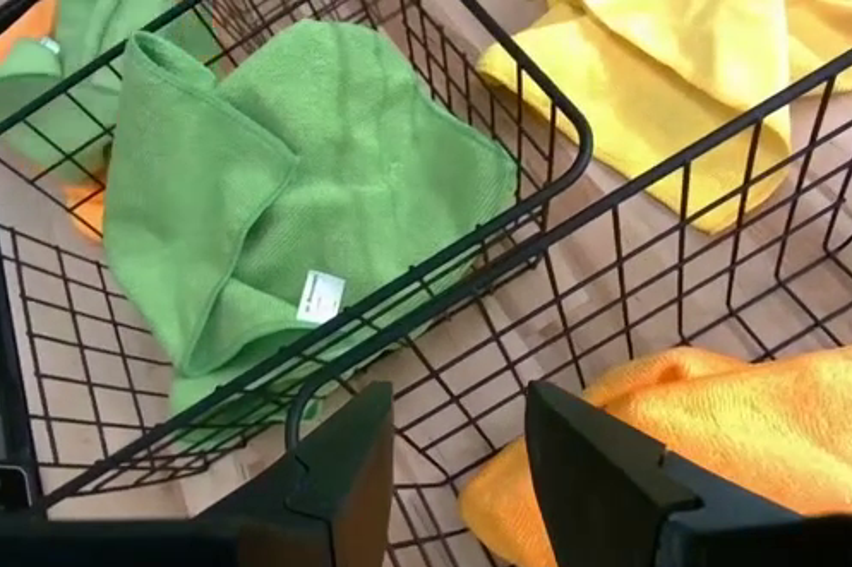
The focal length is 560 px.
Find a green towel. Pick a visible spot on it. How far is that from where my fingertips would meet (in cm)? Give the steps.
Where the fingertips would meet: at (467, 406), depth ≈ 10.9 cm
Green towel: at (287, 189), depth ≈ 29.5 cm
Ahead = object depth − fingertip depth = 29.5 − 10.9 = 18.6 cm
Right of the fingertips ≈ -7.8 cm
Down from the fingertips ≈ -8.3 cm
Straight-line distance = √(ahead² + right² + down²) = √(18.6² + (-7.8)² + (-8.3)²) = 21.8 cm
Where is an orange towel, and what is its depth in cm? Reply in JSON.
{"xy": [748, 430], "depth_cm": 21.6}
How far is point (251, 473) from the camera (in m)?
0.335
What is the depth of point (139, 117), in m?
0.287
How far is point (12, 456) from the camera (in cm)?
37.0
